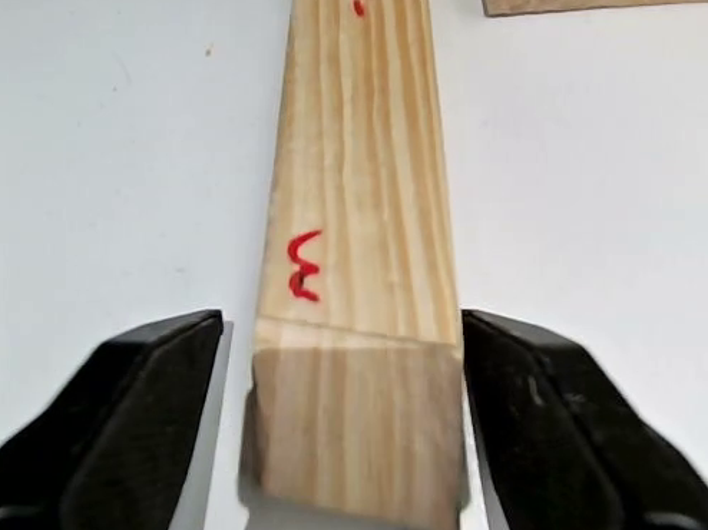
> If you measured from the camera, would point (96, 285) or point (367, 308) be closer?
point (367, 308)
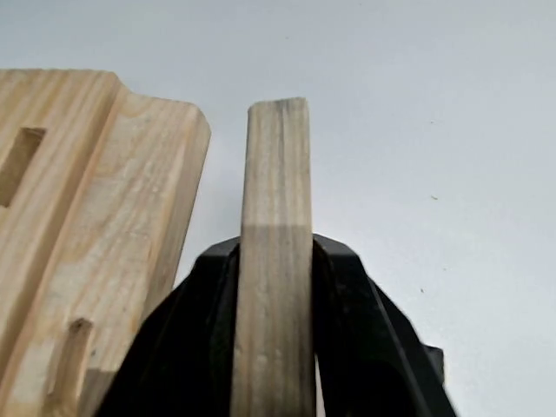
> If you measured from the camera, would point (221, 195) or point (136, 192) be closer?
point (136, 192)
